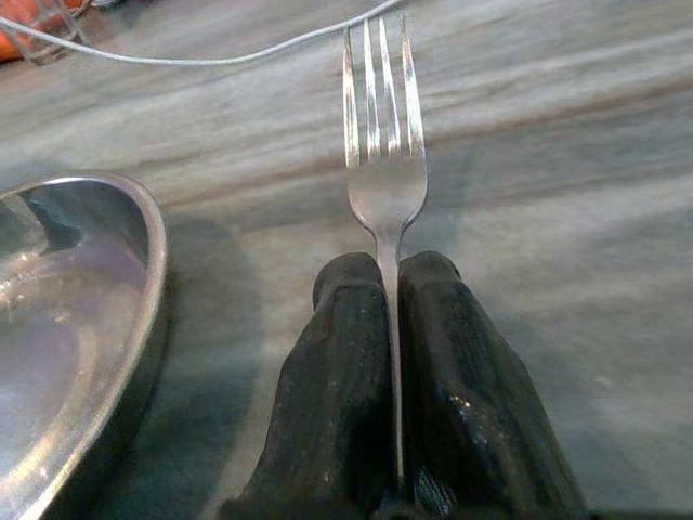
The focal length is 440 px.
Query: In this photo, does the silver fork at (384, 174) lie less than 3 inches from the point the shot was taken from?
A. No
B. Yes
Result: A
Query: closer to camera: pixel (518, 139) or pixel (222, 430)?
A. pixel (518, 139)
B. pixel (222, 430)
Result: B
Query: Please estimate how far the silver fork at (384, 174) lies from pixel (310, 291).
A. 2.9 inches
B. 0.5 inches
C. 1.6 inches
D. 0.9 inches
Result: C
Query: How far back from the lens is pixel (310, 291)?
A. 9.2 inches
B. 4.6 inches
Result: B
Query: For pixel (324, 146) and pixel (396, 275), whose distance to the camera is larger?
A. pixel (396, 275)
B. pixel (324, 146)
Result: B
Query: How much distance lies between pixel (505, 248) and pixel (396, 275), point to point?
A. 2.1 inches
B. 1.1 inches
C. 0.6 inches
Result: B
